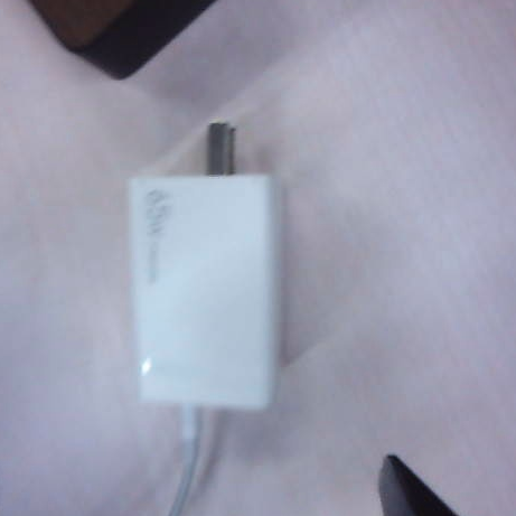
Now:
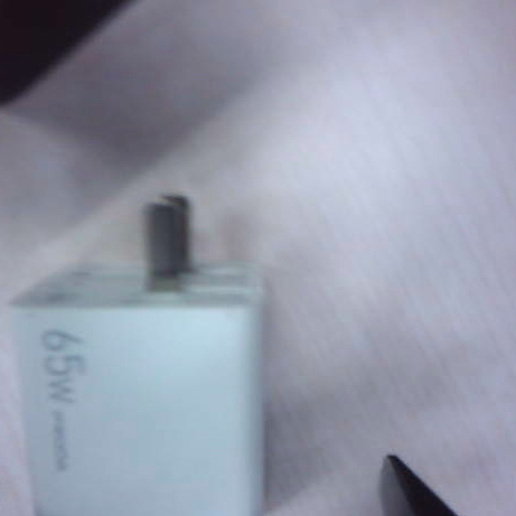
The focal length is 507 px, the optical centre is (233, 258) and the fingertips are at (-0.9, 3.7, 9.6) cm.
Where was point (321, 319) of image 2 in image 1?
[323, 218]
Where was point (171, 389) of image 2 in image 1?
[220, 227]
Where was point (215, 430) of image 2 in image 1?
[244, 254]
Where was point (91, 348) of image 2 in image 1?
[174, 202]
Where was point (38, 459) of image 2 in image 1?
[138, 276]
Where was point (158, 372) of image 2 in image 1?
[213, 216]
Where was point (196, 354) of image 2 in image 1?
[236, 204]
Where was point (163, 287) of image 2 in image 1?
[218, 173]
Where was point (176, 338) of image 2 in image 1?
[224, 194]
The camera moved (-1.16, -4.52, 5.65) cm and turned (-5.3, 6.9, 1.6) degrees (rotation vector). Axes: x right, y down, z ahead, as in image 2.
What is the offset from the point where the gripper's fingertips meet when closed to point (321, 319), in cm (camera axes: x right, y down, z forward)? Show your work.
Match in image 1: (323, 218)
Lens distortion: small
Without the rotation = (323, 218) rotated by (5.3, -6.9, -1.6) degrees = (260, 170)
Shift in y = 170 - 319 = -149 px
Pixels from centre = 170 - 258 = -88 px
Depth = (focal length * move down - pixels from centre * move ahead) / shift = (507 * (-4.52) - (-88) * 5.65) / (-149) = (-2291.64 - (-497.2)) / (-149) = -1794.44 / (-149) = 12.0 cm
Right of the camera = (x - centre x) * depth / focal length = (321 - 233) * 12.0 / 507 = 2.1 cm
Down from the camera = (y - centre y) * depth / focal length = (319 - 258) * 12.0 / 507 = 1.4 cm
From the fingertips = (right, down, depth) - fingertips = (2.1, 1.4, 12.0) - (-0.9, 3.7, 9.6) = (3.0, -2.3, 2.4) cm
Between the fingers? no
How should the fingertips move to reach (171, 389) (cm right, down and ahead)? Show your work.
Match in image 1: (220, 227)
Lens distortion: small
Without the rotation = (220, 227) rotated by (5.3, -6.9, -1.6) degrees = (156, 180)
Shift in y = 180 - 389 = -209 px
Pixels from centre = 180 - 258 = -78 px
Depth = (focal length * move down - pixels from centre * move ahead) / shift = (507 * (-4.52) - (-78) * 5.65) / (-209) = (-2291.64 - (-440.7)) / (-209) = -1850.94 / (-209) = 8.9 cm
Right of the camera = (x - centre x) * depth / focal length = (171 - 233) * 8.9 / 507 = -1.1 cm
Down from the camera = (y - centre y) * depth / focal length = (389 - 258) * 8.9 / 507 = 2.3 cm
From the fingertips = (right, down, depth) - fingertips = (-1.1, 2.3, 8.9) - (-0.9, 3.7, 9.6) = (-0.2, -1.4, -0.7) cm
Between the fingers? maybe
